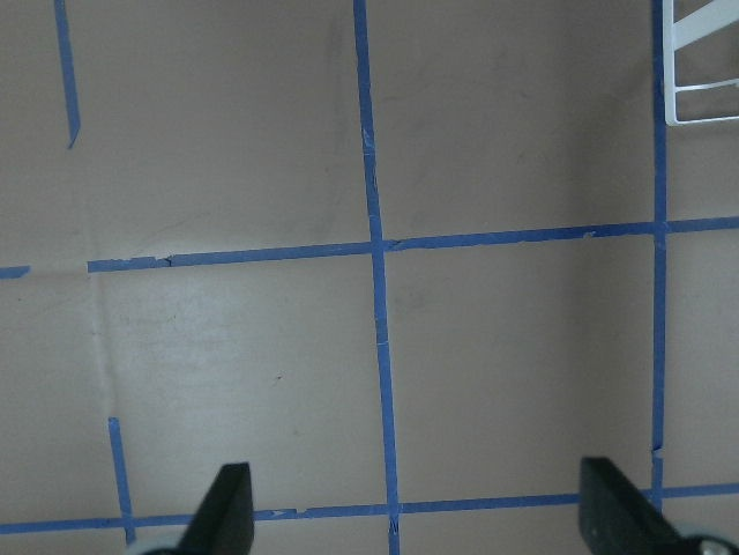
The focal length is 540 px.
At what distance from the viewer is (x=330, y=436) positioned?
0.483m

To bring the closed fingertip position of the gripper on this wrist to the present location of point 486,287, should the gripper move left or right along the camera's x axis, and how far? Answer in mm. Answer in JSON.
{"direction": "right", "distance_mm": 87}

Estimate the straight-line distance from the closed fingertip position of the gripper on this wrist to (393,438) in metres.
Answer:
0.333

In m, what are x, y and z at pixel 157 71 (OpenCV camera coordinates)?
(-0.176, -0.169, 0.440)

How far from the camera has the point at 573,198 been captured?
449 mm

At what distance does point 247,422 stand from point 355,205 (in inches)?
8.52

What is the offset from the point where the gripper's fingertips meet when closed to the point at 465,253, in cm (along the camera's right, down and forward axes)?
(6.8, -7.8, 29.7)

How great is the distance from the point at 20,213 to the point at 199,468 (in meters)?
0.273

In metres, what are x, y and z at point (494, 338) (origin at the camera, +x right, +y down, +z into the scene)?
(0.107, 0.053, 0.467)

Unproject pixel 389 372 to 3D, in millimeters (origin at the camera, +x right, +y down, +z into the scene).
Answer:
(16, 84, 473)

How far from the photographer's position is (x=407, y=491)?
0.489 metres

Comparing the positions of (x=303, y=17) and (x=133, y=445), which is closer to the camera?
(x=303, y=17)

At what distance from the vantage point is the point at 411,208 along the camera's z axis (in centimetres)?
45.3

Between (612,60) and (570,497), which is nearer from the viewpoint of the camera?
(612,60)

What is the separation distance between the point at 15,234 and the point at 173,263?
0.456ft

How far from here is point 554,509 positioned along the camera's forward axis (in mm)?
489

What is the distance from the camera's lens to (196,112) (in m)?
0.445

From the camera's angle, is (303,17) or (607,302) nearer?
(303,17)

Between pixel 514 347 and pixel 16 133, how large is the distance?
46.1 centimetres

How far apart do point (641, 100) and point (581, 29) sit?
7.5 centimetres

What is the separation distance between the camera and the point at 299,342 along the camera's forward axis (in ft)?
1.545

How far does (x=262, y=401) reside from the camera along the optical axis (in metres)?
0.479

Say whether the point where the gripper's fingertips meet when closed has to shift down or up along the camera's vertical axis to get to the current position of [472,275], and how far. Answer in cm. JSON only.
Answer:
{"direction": "up", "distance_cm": 5.9}

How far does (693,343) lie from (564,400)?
0.396 ft

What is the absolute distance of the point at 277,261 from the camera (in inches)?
18.16
